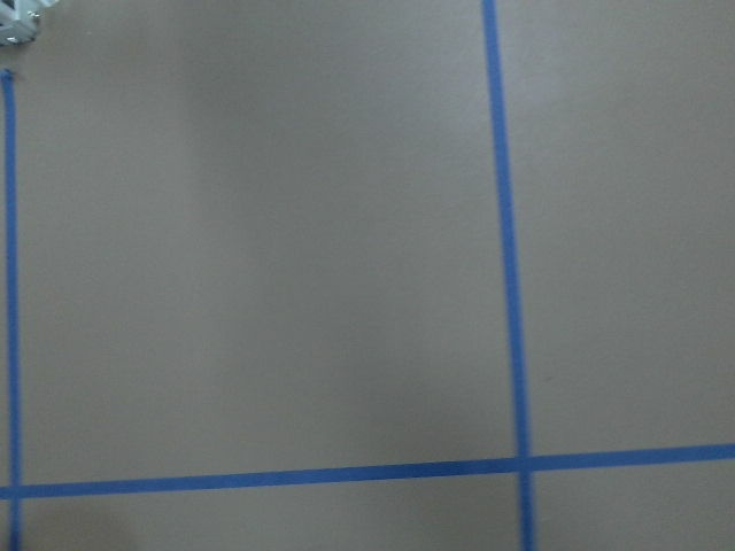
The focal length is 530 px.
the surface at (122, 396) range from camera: 41.1 centimetres
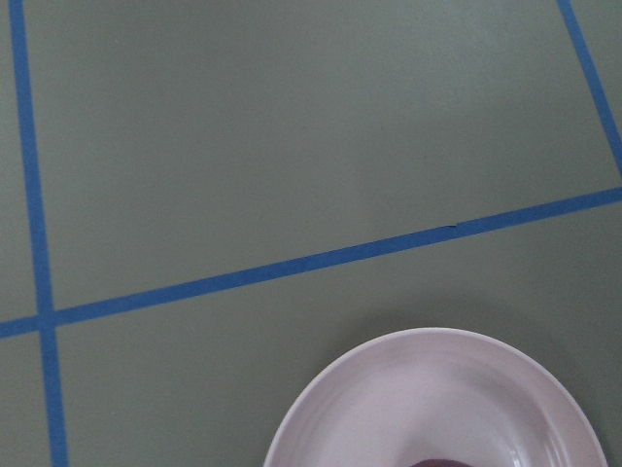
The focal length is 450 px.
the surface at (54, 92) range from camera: 31.4 centimetres
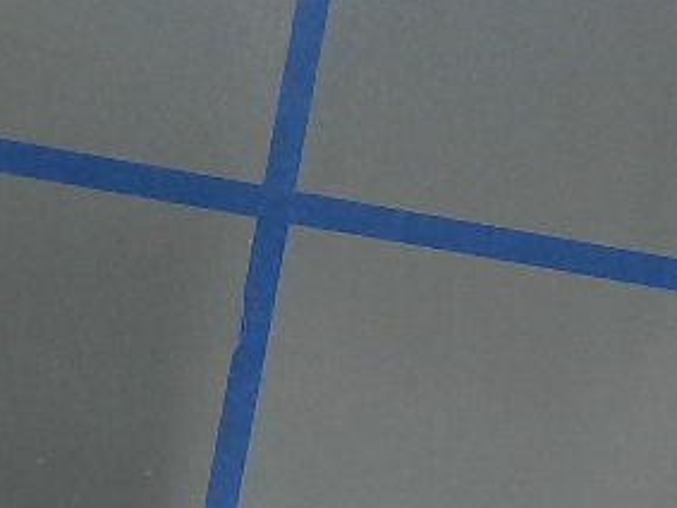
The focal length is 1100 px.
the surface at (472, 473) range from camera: 33.7 centimetres
